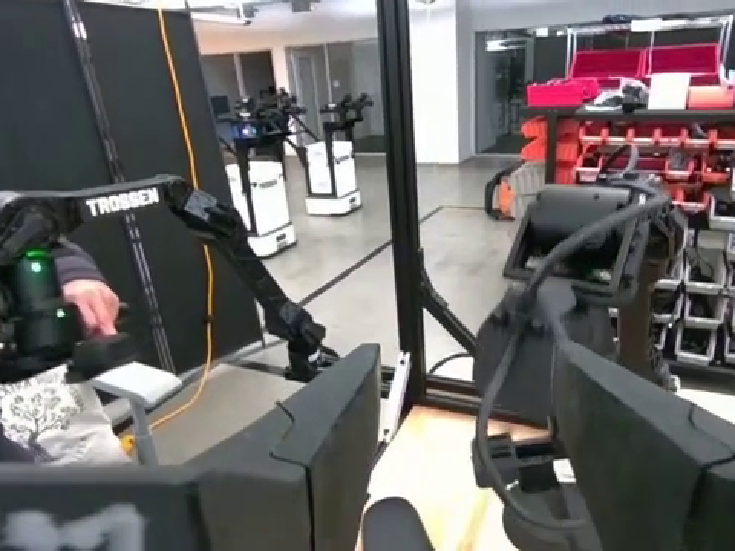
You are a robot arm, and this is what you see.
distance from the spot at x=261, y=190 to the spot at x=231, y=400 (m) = 2.39
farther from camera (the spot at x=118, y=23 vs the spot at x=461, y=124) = spot at x=461, y=124
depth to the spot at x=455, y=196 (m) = 5.60
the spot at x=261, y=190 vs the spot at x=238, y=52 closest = spot at x=261, y=190
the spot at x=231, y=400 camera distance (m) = 2.48
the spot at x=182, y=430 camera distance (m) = 2.30
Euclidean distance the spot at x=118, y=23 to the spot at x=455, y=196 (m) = 4.00
